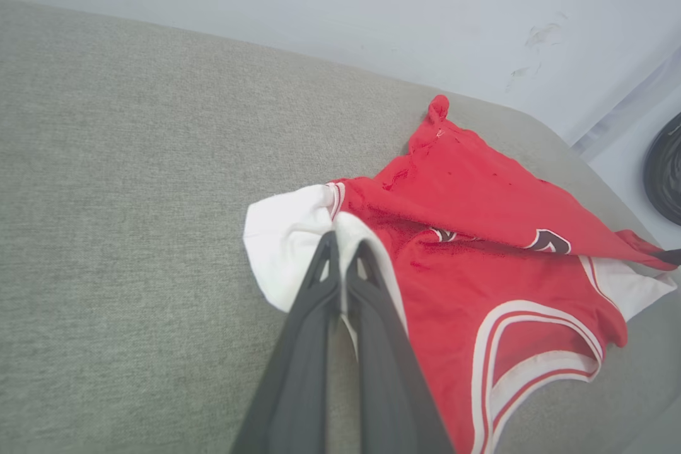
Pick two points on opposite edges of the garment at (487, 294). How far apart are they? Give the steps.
Actual span ≈ 26.2 cm
Opposite edges: (344, 179), (591, 378)
Span in pixels = √((591 - 344)² + (378 - 179)²) = 317 px
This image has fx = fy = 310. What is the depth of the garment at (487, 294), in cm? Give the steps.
Depth = focal length × actual span / span in pixels = 310 × 26.2 / 317 = 25.6 cm
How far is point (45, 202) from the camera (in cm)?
15.8
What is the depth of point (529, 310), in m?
0.247
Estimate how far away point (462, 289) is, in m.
0.237
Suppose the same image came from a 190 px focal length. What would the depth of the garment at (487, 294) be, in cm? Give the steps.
Depth = focal length × actual span / span in pixels = 190 × 26.2 / 317 = 15.7 cm
